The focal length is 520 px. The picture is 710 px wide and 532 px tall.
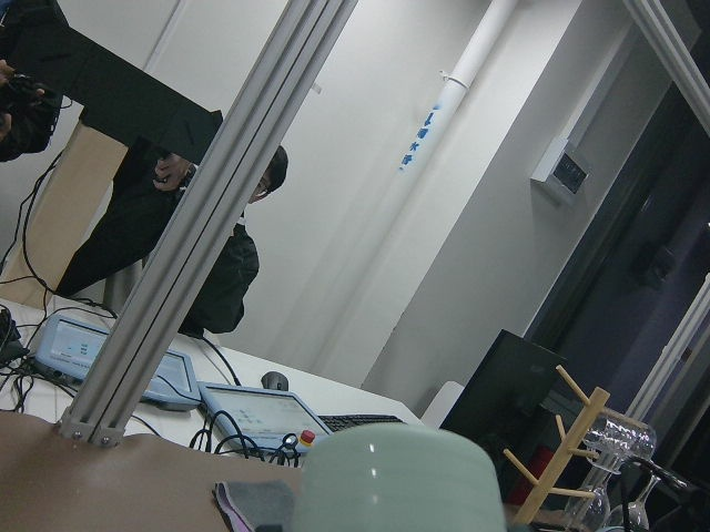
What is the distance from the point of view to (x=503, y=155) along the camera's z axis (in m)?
2.46

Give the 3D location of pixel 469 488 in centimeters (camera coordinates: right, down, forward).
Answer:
(3.0, 5.7, 13.5)

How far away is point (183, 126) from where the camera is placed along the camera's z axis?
44.18 inches

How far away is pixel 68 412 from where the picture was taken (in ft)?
1.94

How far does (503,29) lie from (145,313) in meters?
2.61

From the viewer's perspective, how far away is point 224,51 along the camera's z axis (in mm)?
2409

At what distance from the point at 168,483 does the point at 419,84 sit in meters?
2.63

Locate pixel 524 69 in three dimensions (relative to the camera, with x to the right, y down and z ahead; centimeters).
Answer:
(80.9, -96.1, 247.6)

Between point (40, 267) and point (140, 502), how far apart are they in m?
0.71

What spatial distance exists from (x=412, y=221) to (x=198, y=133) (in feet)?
5.32

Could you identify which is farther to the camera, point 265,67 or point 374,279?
point 374,279

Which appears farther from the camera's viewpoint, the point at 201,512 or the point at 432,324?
the point at 432,324

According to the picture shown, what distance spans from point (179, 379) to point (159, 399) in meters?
0.10

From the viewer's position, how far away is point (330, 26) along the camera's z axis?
0.56 meters

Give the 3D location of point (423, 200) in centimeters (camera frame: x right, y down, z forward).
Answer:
(34.4, -35.2, 262.7)

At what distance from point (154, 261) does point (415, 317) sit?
204.9cm

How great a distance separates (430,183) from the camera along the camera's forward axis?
8.625ft

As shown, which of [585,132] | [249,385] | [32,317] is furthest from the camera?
[585,132]

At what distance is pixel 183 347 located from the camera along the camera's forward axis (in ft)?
4.24

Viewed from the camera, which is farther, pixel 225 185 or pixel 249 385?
pixel 249 385

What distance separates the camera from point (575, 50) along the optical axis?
247.7cm

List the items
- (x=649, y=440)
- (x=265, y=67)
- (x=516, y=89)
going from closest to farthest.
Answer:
(x=265, y=67) < (x=649, y=440) < (x=516, y=89)

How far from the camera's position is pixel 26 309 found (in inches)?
41.61
